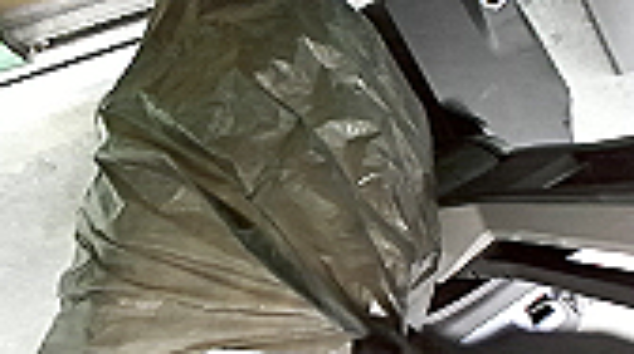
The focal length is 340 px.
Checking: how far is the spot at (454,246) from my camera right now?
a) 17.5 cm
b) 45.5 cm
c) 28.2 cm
c
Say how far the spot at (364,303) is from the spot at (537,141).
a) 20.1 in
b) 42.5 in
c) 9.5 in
a
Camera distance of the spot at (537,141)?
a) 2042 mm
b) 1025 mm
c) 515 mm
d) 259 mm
c
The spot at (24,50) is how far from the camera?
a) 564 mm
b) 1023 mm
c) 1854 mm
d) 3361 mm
a
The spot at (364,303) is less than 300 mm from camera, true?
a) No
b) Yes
b
